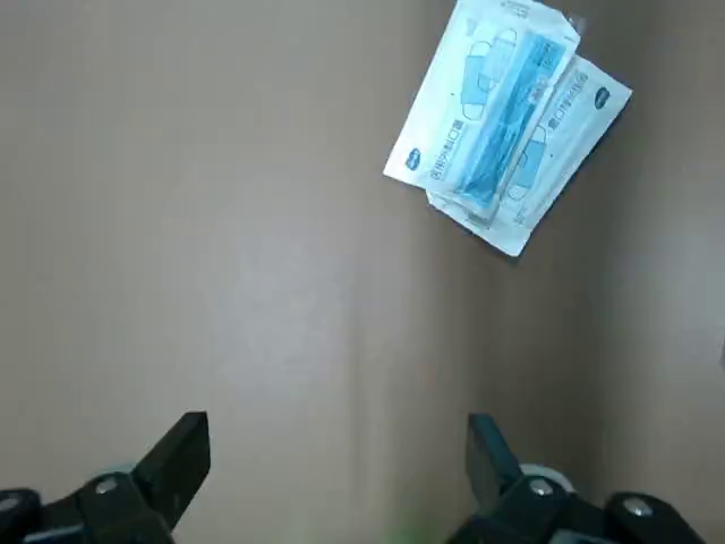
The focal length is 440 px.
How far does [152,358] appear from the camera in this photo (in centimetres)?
61.4

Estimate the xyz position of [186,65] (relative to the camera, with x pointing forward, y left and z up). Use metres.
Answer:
(0.538, 0.220, 0.263)

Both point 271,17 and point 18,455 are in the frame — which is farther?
point 18,455

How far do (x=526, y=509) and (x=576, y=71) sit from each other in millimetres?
576

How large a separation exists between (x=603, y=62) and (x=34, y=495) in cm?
64.8

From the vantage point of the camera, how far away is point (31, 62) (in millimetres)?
539

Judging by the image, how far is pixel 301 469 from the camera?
64.9cm

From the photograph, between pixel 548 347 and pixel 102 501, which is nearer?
pixel 102 501

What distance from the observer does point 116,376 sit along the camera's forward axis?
2.035 feet

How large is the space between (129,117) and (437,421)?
1.899 ft

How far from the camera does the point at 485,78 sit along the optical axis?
1.717 ft

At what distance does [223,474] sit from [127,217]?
394 mm

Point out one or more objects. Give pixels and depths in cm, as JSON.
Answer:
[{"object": "counter", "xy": [227, 226], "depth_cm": 57.7}]

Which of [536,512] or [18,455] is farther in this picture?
[18,455]

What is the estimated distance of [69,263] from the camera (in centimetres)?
58.8

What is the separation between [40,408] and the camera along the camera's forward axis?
631 millimetres

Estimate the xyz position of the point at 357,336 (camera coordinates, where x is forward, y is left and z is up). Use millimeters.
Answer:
(606, 10, -79)

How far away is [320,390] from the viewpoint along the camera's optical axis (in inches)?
24.51
